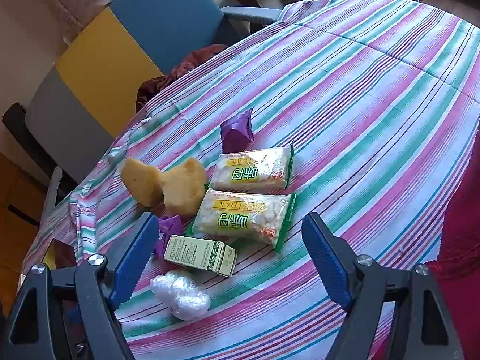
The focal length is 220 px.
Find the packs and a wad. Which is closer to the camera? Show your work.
Packs: at (253, 170), depth ≈ 24.5 cm
Wad: at (180, 294), depth ≈ 17.9 cm
Compare the depths: 17.9 < 24.5
Closer: wad
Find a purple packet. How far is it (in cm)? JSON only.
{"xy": [236, 132], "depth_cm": 28.8}
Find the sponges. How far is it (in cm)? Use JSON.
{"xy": [184, 189], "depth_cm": 26.9}
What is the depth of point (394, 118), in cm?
20.4
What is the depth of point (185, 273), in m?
0.212
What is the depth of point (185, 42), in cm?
85.7
